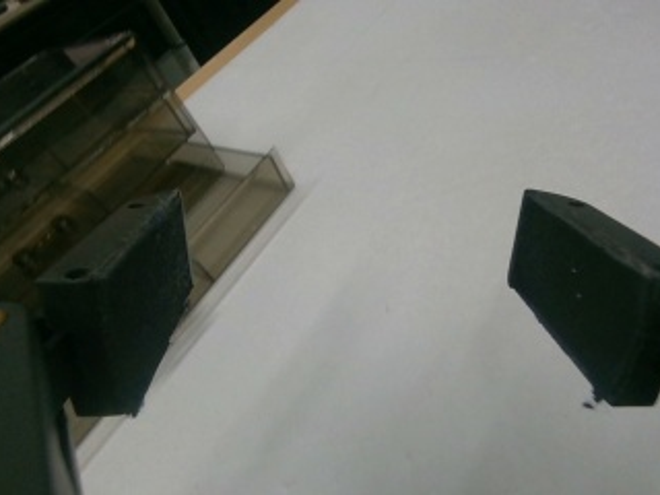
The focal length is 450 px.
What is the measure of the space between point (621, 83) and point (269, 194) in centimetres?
19.9

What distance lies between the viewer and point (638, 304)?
7.3 centimetres

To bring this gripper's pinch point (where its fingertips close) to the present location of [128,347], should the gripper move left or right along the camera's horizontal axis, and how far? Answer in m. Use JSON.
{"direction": "left", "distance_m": 0.039}

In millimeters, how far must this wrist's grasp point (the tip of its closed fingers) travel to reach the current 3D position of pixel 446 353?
89

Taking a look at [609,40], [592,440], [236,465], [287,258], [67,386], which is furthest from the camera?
[609,40]

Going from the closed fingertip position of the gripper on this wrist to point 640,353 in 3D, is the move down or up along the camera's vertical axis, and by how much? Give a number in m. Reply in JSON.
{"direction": "down", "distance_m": 0.022}

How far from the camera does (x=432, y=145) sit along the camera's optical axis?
257mm

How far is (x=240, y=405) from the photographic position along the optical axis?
0.625 ft

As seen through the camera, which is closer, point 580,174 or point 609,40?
point 580,174

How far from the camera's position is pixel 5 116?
31.2 cm

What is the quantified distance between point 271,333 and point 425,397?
79 millimetres

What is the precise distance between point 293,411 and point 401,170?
142 mm

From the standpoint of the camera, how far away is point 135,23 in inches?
57.72

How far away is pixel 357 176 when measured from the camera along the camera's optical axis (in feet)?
0.86

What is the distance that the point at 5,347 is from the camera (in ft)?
0.20

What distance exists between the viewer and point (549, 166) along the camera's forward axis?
0.21m

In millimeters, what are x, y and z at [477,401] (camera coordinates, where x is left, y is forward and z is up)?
(-52, 157, -54)

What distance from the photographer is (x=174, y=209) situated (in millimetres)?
100

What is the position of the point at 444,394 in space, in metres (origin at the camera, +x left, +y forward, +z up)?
(-0.042, 0.163, -0.054)

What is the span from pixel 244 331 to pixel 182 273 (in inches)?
4.70

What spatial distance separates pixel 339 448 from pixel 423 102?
0.22 metres

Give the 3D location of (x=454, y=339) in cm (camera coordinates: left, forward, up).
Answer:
(-4.9, 17.5, -3.6)

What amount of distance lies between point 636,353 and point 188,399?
18.0cm

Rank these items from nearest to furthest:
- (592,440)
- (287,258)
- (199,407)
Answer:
(592,440), (199,407), (287,258)

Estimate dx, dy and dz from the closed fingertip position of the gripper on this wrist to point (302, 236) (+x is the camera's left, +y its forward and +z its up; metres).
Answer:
(0.020, 0.139, 0.002)

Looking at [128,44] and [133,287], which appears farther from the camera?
[128,44]

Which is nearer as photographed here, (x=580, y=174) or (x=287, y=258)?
(x=580, y=174)
